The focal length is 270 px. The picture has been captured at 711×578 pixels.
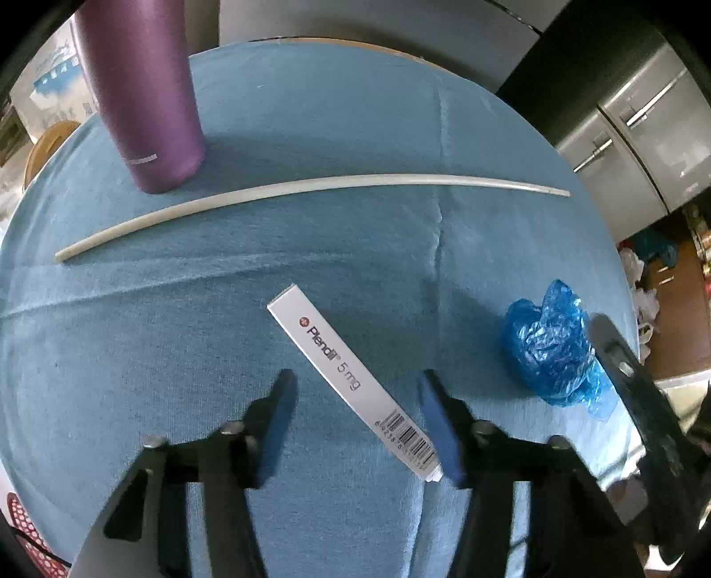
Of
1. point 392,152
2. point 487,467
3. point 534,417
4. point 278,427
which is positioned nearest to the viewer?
point 487,467

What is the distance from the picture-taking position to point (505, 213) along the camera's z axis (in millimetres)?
203

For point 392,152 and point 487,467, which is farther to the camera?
point 392,152

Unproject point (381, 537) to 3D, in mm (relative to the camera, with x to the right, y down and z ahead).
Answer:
(15, 133, 113)

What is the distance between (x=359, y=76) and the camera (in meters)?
0.22

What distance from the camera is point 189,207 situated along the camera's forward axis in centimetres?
13.5

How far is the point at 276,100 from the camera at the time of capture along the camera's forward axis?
0.587ft

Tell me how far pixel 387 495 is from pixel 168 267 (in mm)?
174

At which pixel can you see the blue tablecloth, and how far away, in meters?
[311,111], 0.182 meters

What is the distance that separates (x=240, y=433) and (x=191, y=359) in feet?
0.22

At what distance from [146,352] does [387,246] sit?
151mm

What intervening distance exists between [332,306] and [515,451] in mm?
109

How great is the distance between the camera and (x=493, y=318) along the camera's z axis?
168 millimetres

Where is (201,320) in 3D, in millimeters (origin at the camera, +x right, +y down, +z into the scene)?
(-79, 8, 124)

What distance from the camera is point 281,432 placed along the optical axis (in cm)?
8.7

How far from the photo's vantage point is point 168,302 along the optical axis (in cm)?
12.1

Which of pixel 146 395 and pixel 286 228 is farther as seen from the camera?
pixel 286 228

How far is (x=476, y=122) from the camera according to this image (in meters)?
0.24

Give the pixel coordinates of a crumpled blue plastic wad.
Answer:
(551,347)

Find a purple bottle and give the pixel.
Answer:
[142,89]

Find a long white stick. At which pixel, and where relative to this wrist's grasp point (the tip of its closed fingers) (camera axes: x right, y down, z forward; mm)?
[311, 187], offset (-27, -108, 28)
